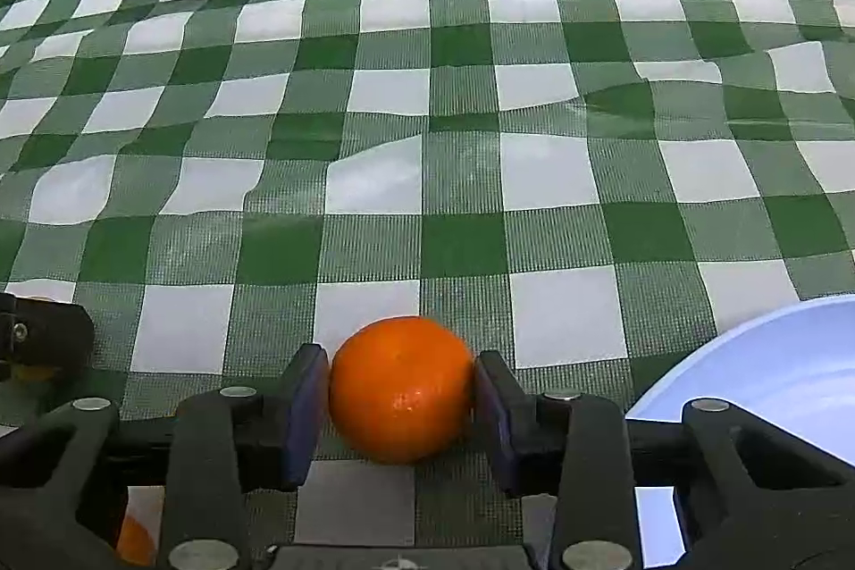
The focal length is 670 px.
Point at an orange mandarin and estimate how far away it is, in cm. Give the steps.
Location: (401, 388)
Edge pixels: (393, 464), (407, 316)
Apparent size = √((407 − 393)² + (464 − 316)²) = 149 px
Physical size ≈ 3.3 cm
Distance = focal length × physical size / apparent size = 670 × 3.3 / 149 = 14.8 cm
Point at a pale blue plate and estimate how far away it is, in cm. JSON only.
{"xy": [853, 385], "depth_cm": 15.8}
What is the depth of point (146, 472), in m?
0.084
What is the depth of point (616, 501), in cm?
6.7
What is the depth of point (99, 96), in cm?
29.5
